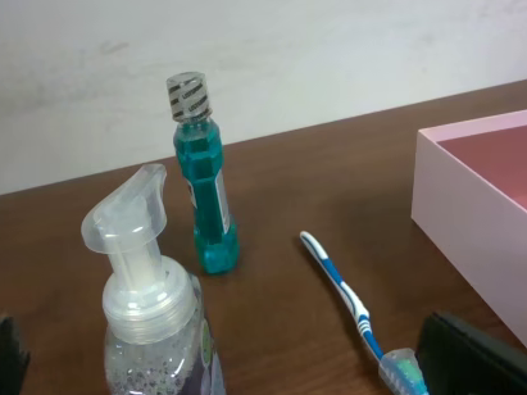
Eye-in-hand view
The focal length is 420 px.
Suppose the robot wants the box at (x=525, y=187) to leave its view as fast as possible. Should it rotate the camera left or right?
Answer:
Left
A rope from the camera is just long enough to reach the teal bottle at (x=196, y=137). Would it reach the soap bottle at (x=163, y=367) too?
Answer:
Yes
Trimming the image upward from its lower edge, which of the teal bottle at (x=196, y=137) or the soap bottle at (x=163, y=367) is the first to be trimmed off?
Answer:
The soap bottle
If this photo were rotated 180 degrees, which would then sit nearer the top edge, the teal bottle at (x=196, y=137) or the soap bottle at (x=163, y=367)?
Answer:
The soap bottle
